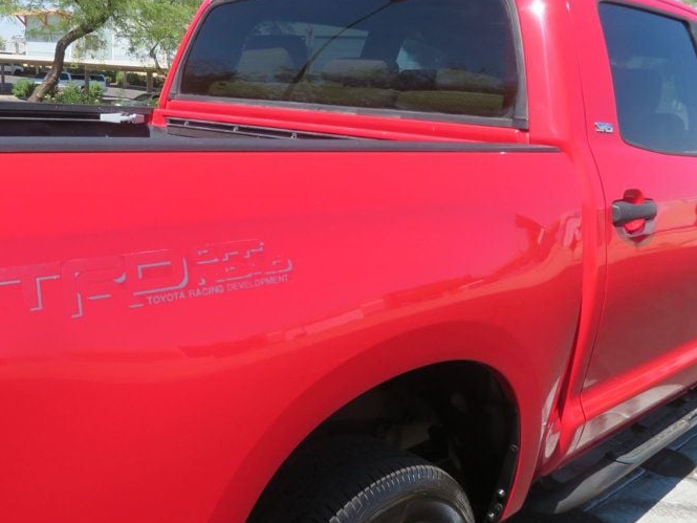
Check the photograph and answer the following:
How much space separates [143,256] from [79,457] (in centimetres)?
31

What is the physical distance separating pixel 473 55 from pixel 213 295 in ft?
5.31

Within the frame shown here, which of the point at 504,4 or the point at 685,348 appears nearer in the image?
the point at 504,4

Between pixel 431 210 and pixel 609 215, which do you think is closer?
pixel 431 210

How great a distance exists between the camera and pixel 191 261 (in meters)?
1.26

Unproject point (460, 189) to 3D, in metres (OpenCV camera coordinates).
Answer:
(0.26, -0.17, 1.83)

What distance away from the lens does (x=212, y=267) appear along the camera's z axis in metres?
1.29

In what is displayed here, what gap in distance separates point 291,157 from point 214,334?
1.32 feet

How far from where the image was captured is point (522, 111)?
2381 mm

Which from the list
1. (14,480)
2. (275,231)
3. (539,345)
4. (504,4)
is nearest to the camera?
(14,480)

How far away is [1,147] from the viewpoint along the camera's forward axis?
113 centimetres

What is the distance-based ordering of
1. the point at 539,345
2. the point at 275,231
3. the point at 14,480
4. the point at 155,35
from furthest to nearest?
1. the point at 155,35
2. the point at 539,345
3. the point at 275,231
4. the point at 14,480

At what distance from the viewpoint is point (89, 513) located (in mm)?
1172

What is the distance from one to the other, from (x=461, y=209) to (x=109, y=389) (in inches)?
37.5

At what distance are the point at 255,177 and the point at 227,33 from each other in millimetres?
2195

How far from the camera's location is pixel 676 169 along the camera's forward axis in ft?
8.71

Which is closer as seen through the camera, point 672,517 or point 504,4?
point 504,4

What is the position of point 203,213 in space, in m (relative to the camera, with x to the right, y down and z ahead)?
(-0.24, -0.08, 1.29)

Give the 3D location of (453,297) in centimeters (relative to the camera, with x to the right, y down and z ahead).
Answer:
(23, 8, 174)

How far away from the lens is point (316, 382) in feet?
4.78

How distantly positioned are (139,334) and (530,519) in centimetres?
258

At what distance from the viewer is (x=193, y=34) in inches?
141

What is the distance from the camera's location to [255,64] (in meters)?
3.21
